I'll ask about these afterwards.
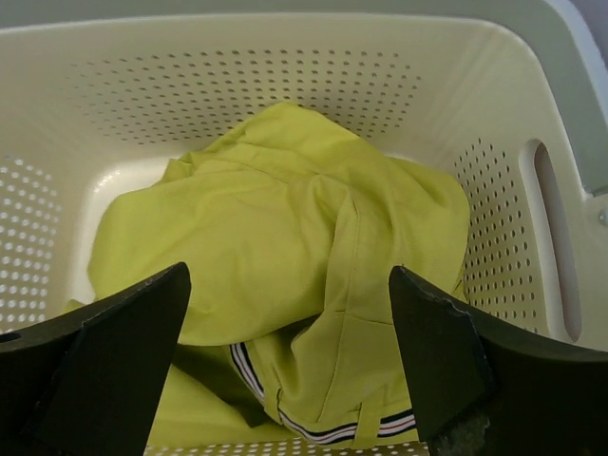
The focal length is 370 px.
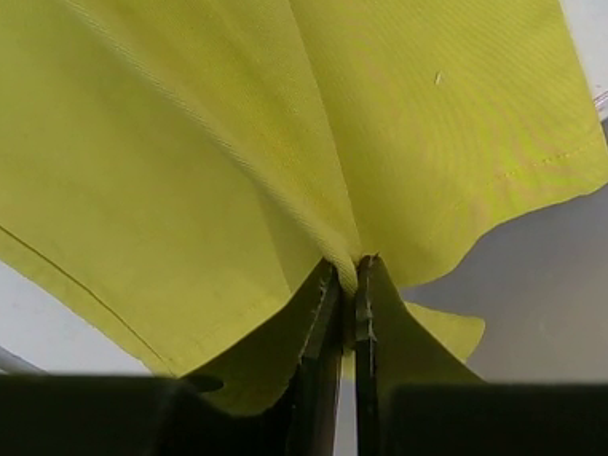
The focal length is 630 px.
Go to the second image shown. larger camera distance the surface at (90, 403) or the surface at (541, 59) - the surface at (541, 59)
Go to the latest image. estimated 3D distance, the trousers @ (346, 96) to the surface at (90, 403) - 17cm
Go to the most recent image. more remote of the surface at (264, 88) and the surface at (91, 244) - the surface at (91, 244)
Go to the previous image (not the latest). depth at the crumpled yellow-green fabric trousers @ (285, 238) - 22cm
